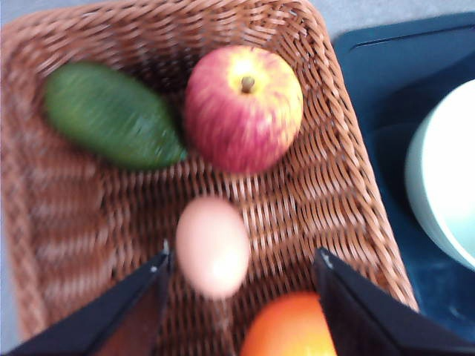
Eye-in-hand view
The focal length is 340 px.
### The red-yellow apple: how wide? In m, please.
Roughly 0.067 metres

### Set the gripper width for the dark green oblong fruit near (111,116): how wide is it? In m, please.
Roughly 0.048 metres

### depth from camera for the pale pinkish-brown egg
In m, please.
Roughly 0.194 metres

